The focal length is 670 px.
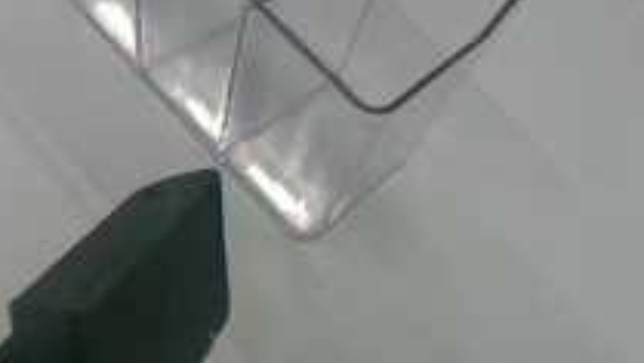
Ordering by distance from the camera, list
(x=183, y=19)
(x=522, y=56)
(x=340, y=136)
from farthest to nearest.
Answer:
(x=522, y=56)
(x=183, y=19)
(x=340, y=136)

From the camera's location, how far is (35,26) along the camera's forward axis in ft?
0.800

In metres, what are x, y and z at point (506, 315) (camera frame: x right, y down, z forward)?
(0.066, 0.048, 0.233)

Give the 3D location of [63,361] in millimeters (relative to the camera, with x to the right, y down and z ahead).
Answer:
(-24, 17, 68)

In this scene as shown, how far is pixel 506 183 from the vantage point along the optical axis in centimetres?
25.7

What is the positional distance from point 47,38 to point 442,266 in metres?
0.157

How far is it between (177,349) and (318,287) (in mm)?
139

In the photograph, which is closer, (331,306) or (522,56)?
(331,306)

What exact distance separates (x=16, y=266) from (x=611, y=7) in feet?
0.911

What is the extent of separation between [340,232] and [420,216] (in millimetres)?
31

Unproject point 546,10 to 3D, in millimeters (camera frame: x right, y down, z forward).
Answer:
(106, -81, 304)

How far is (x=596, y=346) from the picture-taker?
235 mm

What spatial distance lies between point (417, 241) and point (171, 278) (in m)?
0.163

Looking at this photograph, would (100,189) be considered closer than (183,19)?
No

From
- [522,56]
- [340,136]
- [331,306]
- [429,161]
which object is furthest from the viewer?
[522,56]

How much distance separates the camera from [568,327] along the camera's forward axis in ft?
0.773

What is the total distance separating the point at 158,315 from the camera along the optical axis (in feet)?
0.267

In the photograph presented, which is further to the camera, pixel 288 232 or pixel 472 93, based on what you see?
pixel 472 93

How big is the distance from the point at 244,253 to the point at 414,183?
68 millimetres

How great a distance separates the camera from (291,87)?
0.169m

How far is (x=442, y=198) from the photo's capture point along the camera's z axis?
0.813 ft

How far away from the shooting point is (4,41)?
23.8 cm

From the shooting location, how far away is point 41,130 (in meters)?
0.228
